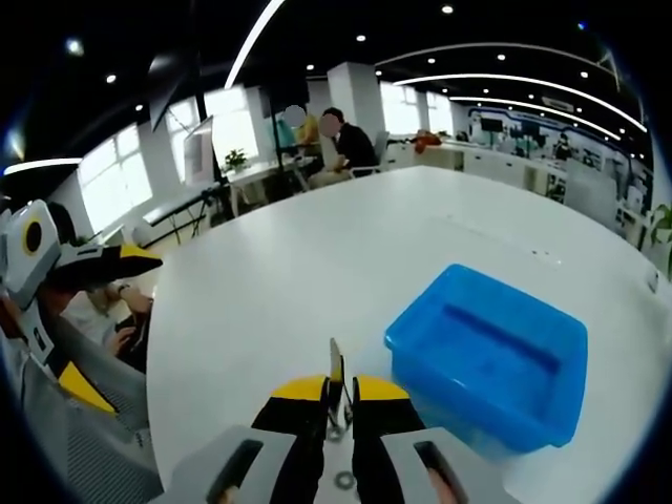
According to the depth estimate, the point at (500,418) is 9.0 cm from the camera.
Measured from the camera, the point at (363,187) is 69.3 cm away.
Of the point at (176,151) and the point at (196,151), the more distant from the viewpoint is the point at (176,151).
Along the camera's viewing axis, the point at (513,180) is 167.2 cm out.
